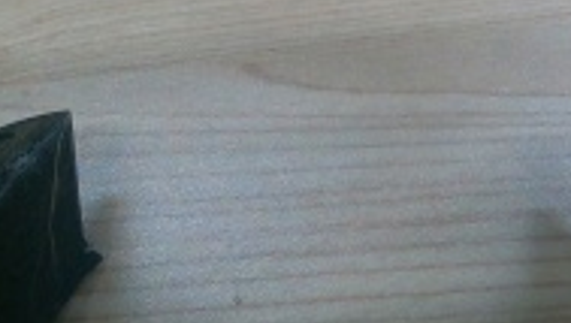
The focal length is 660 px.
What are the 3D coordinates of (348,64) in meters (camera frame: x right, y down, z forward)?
(0.011, -0.018, 0.118)

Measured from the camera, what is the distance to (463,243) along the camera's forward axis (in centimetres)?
10.5

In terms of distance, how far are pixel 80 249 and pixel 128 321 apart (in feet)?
0.04

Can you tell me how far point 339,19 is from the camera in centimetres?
12.2

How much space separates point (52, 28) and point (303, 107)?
0.05m

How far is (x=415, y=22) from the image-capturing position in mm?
122

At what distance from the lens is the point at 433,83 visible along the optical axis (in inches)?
4.60

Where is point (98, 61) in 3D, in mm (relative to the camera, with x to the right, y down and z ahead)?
(-34, -18, 118)

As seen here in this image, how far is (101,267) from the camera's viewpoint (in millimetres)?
103

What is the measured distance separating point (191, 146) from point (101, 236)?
0.02m

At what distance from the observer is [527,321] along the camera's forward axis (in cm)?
10.0

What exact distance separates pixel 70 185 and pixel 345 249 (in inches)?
1.70

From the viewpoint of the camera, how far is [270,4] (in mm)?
124

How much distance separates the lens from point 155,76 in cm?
11.7

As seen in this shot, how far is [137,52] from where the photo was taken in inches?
4.68

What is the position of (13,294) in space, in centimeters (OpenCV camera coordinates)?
(-3.1, 1.5, 7.4)

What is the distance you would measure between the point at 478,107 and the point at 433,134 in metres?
0.01
